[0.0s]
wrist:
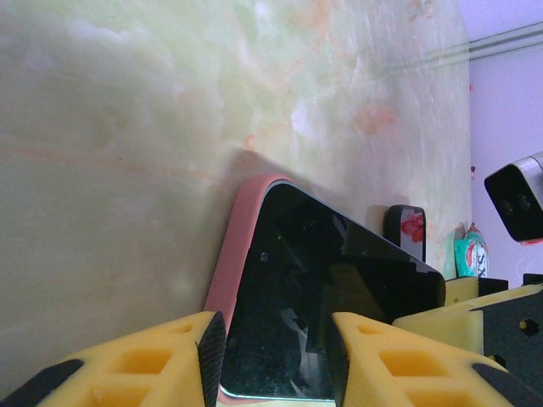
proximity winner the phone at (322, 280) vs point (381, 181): The phone at (322, 280)
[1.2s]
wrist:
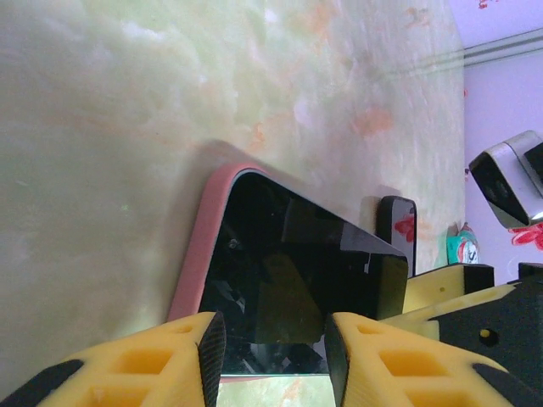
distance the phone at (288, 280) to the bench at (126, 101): 3.4 in
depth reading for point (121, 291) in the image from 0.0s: 3.3 in
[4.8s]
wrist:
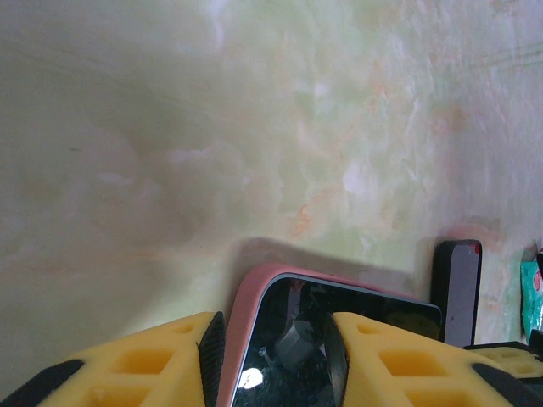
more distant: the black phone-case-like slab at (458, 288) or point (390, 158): The black phone-case-like slab at (458, 288)
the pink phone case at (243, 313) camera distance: 4.4 in
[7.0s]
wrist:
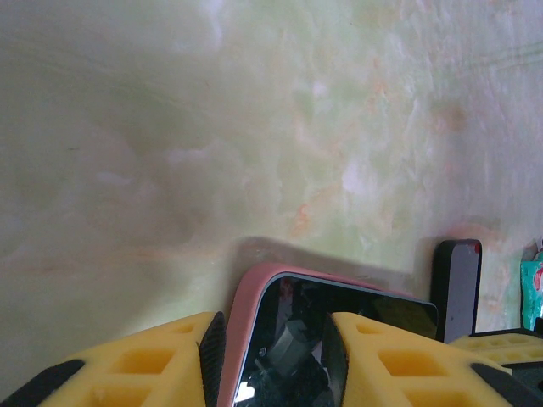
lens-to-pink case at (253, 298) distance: 4.4 in
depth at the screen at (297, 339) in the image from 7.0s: 4.9 in
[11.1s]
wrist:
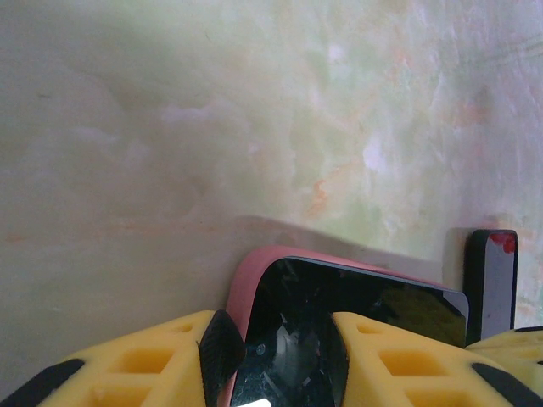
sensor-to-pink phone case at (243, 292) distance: 3.8 in
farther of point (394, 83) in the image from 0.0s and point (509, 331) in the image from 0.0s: Point (394, 83) in the image from 0.0s
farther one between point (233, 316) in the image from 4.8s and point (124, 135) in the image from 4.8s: Point (233, 316) in the image from 4.8s
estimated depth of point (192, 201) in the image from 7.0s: 4.2 in
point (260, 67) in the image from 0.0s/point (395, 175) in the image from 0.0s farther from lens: Point (395, 175) in the image from 0.0s
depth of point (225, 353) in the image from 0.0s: 3.8 in
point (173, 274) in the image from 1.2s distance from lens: 4.3 in
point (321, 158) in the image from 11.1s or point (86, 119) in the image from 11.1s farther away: Point (321, 158) in the image from 11.1s
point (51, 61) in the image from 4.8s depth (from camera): 3.1 in
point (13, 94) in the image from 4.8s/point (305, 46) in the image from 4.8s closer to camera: Point (13, 94) in the image from 4.8s
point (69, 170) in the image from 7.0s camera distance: 3.3 in
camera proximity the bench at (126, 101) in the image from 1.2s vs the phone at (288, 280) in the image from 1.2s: The bench
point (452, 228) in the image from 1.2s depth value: 21.6 in
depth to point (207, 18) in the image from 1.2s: 4.8 in
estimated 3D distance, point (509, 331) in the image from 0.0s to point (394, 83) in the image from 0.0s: 8.0 in
